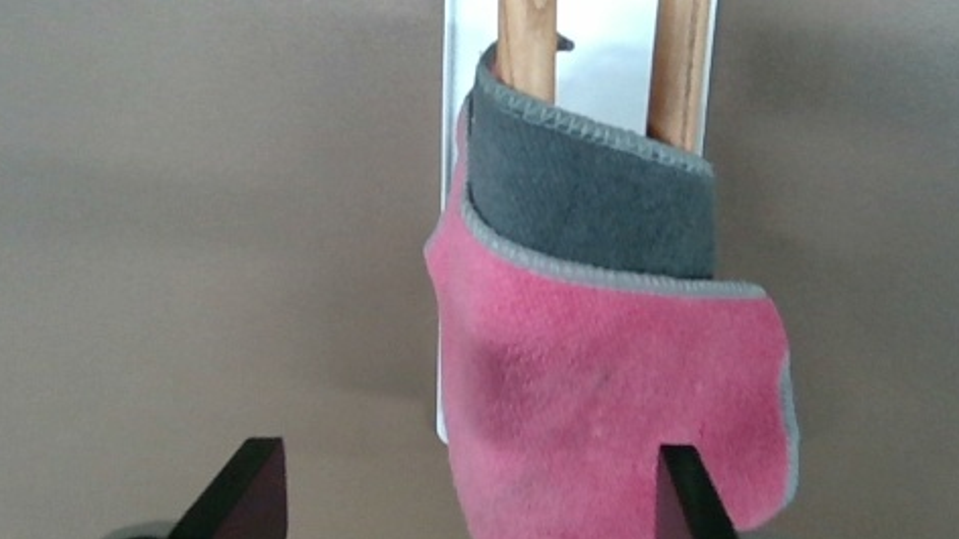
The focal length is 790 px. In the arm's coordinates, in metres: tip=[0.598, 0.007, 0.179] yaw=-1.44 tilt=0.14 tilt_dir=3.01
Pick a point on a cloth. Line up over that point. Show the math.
Cloth: at (618, 397)
Going straight down, the gripper lands at: (488, 393)
Error right in the picture ≈ 0.036 m
Error up in the picture ≈ -0.009 m
Picture right, in the arm's axes = (cos(yaw), sin(yaw)) = (cos(-1.44), sin(-1.44)) = (0.130, -0.991)
Picture up, in the arm's axes = (-sin(yaw), cos(yaw)) = (0.991, 0.130)
Move = error right × picture right + error up × picture up = 0.036 × (0.130, -0.991) + (-0.009) × (0.991, 0.130) = (-0.004, -0.037) m
Target = tip + move = (0.598, 0.007) + (-0.004, -0.037) = (0.594, -0.030) m
Length of the move = √((-0.004)² + (-0.037)²) = 0.037 m
Already lined up (within 0.02 m)? 0.037 ≥ 0.02, so no
